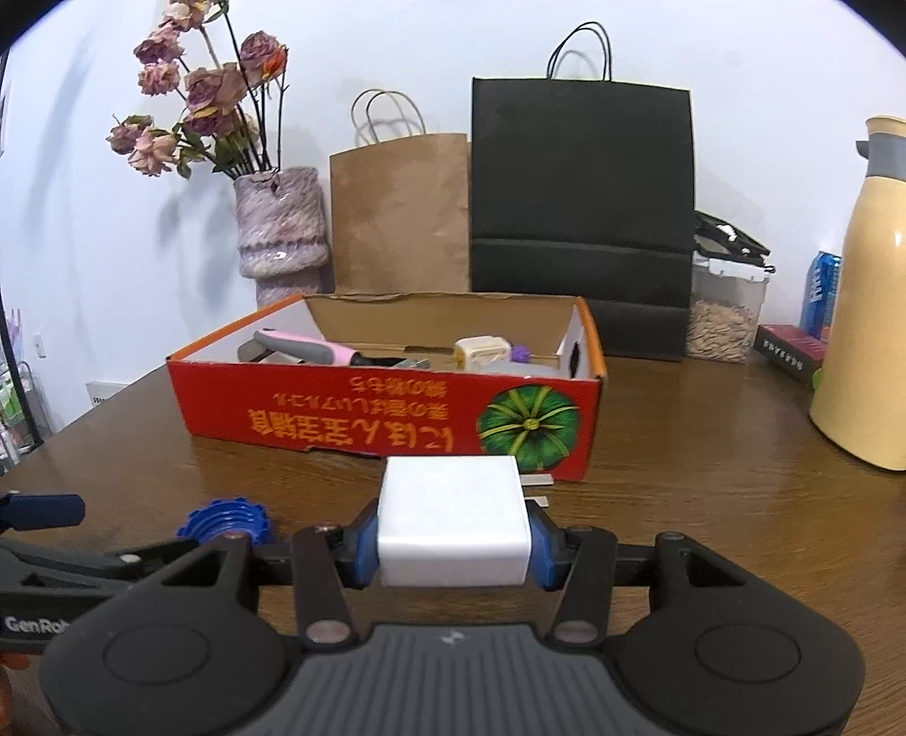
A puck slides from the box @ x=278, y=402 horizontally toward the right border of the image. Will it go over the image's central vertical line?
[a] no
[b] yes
b
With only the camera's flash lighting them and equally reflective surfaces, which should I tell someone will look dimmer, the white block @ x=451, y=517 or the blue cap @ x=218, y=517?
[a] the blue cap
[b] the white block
a
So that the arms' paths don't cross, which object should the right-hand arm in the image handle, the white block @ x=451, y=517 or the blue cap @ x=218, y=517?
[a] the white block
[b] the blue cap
a
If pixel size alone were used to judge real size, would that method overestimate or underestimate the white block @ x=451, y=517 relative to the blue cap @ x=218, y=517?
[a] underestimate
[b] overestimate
b
